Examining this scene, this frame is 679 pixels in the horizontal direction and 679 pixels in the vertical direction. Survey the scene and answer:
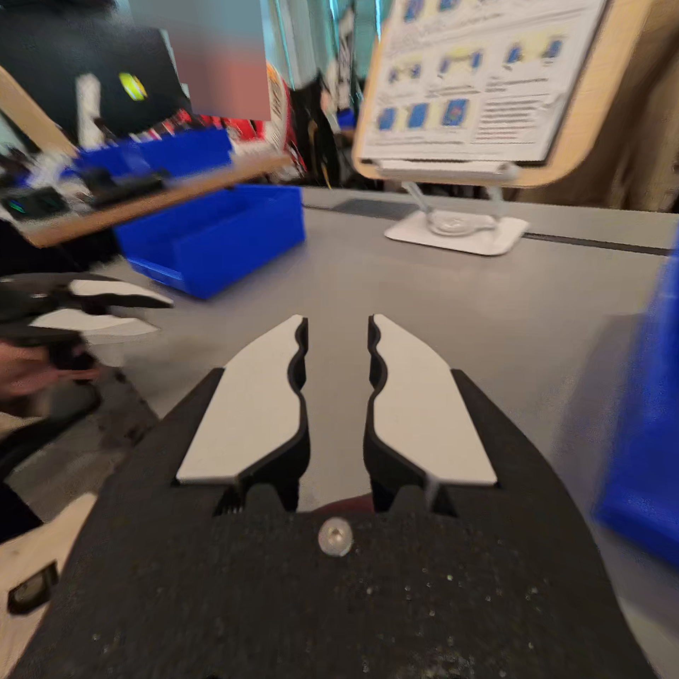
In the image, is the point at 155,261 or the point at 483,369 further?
the point at 155,261

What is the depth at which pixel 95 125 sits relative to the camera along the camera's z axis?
170.5 cm

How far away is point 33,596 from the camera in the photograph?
0.841 feet

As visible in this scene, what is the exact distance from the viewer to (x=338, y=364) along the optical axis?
322 millimetres

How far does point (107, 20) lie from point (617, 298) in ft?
14.954

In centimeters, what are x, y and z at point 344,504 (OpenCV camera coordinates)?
(0.4, 12.1, 20.9)

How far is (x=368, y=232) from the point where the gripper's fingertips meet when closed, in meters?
0.519

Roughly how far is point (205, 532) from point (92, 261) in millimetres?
1034

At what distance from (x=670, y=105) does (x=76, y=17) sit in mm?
4380

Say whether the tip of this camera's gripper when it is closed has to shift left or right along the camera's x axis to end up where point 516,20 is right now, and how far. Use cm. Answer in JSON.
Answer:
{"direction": "right", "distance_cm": 21.7}

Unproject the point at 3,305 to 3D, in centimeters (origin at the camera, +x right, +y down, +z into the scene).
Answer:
(-29.6, -3.0, 25.1)

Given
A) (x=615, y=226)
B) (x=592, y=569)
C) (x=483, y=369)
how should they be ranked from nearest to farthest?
(x=592, y=569), (x=483, y=369), (x=615, y=226)

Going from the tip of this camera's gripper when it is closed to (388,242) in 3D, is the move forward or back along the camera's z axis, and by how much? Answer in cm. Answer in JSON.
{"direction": "forward", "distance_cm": 41.4}

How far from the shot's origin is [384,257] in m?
0.508

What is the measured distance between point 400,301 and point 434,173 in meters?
0.196

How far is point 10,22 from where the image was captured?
231.6cm

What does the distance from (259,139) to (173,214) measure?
941 millimetres

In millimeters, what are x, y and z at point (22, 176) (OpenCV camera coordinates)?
(-1338, -690, 1204)

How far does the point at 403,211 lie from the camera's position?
675 mm

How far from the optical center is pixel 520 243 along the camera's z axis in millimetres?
480

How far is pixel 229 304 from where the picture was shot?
1.501 ft

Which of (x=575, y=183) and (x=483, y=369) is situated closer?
(x=483, y=369)

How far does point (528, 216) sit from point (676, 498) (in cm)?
53.0

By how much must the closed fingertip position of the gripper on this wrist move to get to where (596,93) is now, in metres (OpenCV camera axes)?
(0.284, -0.261, 0.170)

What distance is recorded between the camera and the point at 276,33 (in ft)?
15.814

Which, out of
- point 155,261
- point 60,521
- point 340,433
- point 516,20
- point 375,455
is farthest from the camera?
point 155,261

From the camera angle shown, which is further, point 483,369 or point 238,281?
point 238,281
